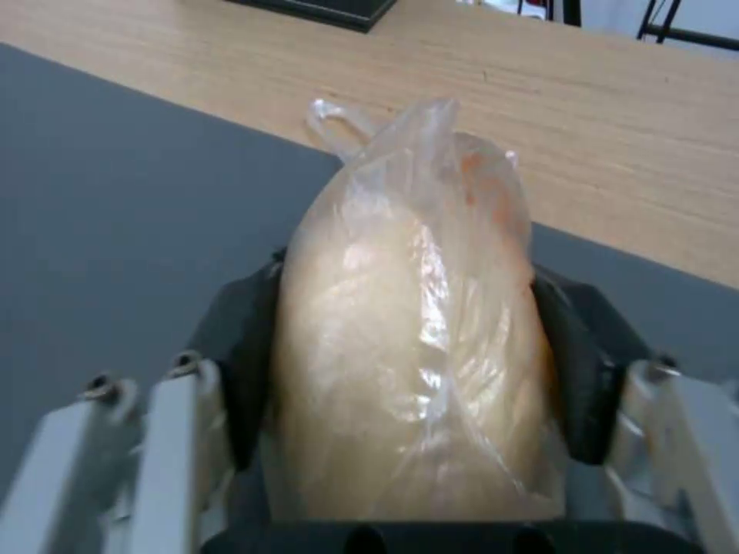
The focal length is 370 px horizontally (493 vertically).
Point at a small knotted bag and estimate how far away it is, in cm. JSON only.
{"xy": [409, 324], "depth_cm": 8.9}
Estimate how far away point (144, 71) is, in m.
0.240
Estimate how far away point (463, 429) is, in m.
0.082
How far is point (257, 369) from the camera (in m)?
0.093
